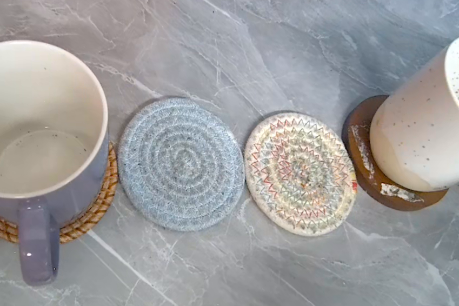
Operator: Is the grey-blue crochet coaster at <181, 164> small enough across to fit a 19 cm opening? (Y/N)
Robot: Y.
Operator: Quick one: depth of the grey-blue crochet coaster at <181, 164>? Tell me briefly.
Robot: The depth is 29.5 cm.
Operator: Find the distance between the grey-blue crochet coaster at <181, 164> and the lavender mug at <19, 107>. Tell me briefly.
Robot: Around 12.3 cm, point to point.
